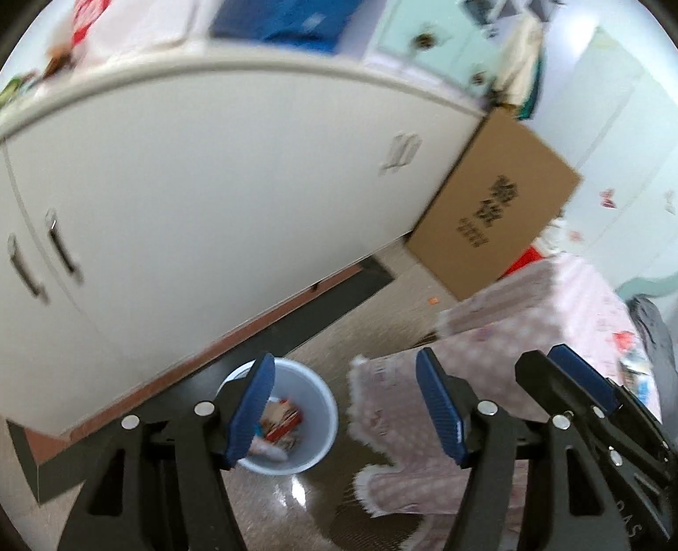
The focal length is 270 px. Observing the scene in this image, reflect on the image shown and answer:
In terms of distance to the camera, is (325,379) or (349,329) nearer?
(325,379)

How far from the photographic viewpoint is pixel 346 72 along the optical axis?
345 millimetres

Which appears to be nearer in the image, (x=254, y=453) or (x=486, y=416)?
(x=486, y=416)

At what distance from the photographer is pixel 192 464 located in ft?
0.158

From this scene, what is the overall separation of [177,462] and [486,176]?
3.840 ft

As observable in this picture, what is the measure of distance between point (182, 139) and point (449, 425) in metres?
0.363

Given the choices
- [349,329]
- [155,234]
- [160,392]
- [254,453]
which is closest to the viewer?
[155,234]

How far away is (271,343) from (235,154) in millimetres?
641

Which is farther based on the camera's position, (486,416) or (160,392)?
(160,392)

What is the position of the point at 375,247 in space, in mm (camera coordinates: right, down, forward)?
(154, -116, 1133)

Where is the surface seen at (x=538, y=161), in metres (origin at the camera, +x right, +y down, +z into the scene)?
(0.740, -0.435, 0.741)

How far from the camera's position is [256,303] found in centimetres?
74.2

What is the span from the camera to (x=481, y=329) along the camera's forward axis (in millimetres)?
287

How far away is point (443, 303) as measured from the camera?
1.198 metres

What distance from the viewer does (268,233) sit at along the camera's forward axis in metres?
0.545

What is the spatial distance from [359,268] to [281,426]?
0.736 metres

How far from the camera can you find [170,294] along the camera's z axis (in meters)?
0.442

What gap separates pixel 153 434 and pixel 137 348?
1.836ft

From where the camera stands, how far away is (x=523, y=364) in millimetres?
93

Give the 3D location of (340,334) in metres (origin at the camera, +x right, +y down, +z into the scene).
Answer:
(0.006, 0.209, 0.940)

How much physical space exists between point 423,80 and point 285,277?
0.717 metres

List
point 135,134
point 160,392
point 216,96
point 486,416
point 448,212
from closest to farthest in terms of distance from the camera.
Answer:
point 486,416 → point 135,134 → point 216,96 → point 160,392 → point 448,212

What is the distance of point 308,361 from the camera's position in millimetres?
842
